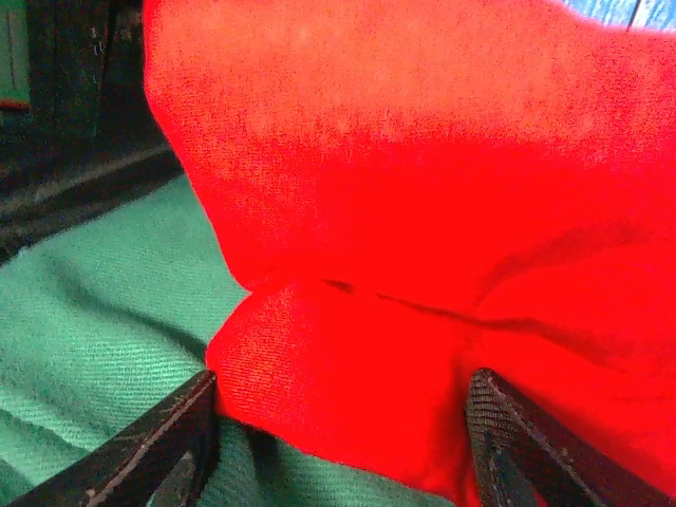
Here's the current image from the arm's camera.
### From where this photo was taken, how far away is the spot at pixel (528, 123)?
about 2.5in

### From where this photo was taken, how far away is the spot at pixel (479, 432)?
about 3.3in

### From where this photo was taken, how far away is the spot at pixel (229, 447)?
about 3.4in

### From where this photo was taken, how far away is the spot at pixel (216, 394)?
about 3.5in

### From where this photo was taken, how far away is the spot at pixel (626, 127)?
about 2.4in

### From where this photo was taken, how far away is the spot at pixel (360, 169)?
about 2.9in

